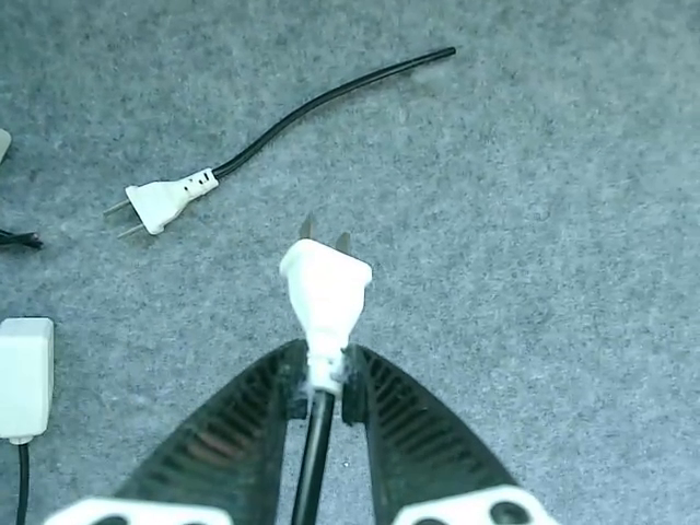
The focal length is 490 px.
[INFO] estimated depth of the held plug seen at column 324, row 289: 13.4 centimeters
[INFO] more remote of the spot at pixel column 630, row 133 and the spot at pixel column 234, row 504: The spot at pixel column 630, row 133
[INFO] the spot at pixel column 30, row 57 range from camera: 21.9 centimeters
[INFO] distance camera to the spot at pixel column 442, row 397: 26.0 centimeters
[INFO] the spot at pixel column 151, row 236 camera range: 23.4 centimeters
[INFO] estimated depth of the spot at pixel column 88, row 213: 23.0 centimeters
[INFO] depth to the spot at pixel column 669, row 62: 24.6 centimeters
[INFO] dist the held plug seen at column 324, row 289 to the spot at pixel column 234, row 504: 6.5 centimeters
